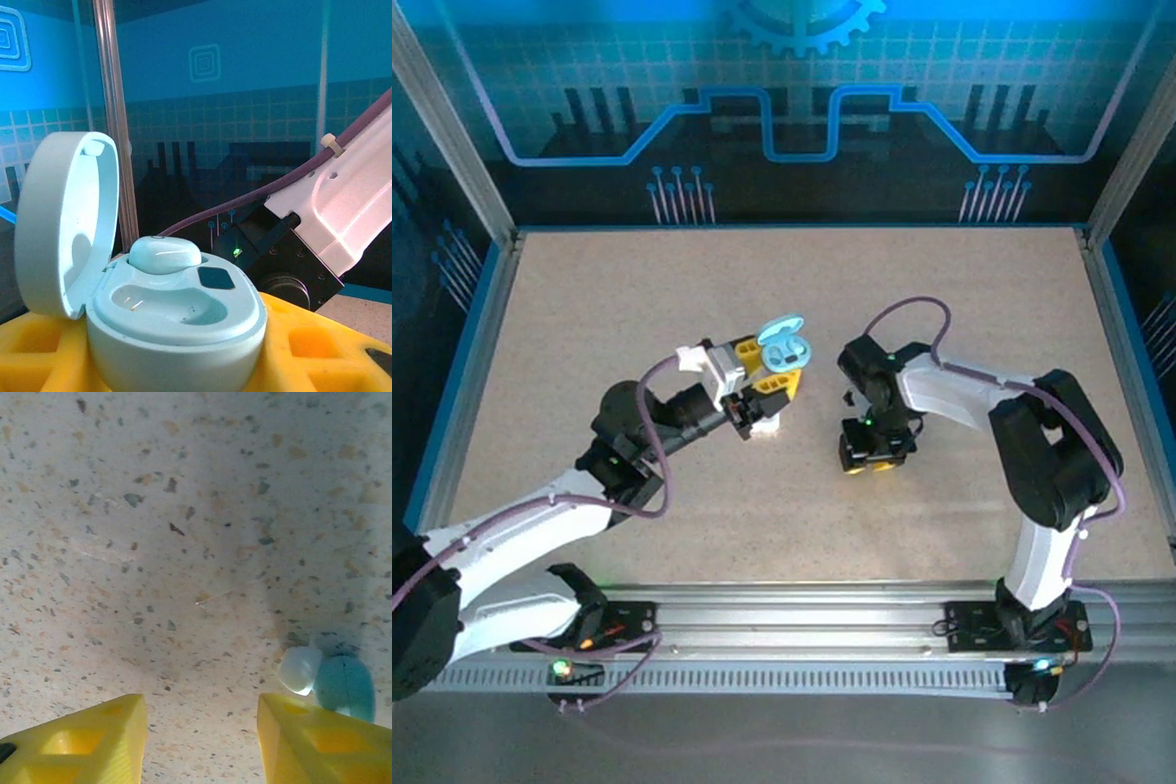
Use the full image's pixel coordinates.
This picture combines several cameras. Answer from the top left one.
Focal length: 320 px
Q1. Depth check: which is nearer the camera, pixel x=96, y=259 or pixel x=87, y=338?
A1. pixel x=87, y=338

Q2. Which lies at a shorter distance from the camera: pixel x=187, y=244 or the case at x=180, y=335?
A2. the case at x=180, y=335

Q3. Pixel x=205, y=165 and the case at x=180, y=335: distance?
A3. 72.6 centimetres

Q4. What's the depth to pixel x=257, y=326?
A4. 6.2 centimetres

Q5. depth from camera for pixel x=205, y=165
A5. 77.3 centimetres

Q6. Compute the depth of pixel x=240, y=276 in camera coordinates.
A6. 8.2 centimetres

